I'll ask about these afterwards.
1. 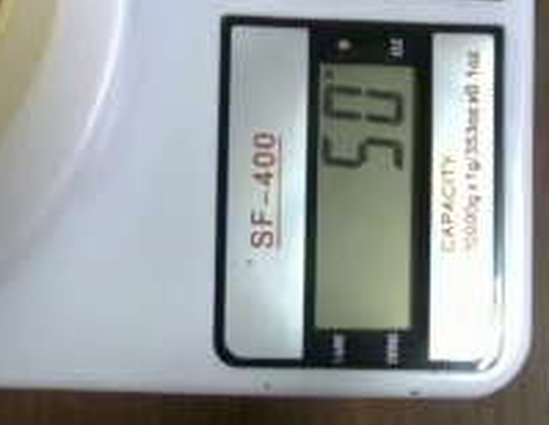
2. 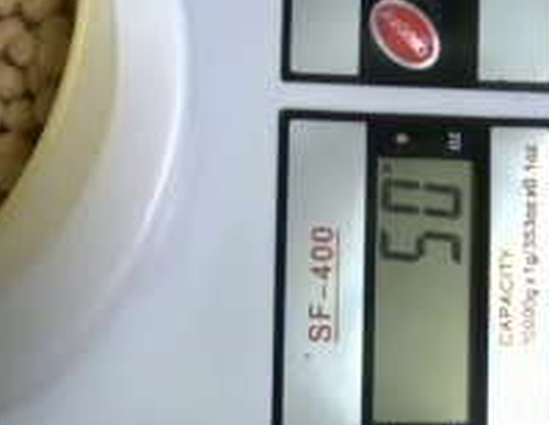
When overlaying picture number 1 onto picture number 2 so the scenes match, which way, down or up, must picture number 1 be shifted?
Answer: down
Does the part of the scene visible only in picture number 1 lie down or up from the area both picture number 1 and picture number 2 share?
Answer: down
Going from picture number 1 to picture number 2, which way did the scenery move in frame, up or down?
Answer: down
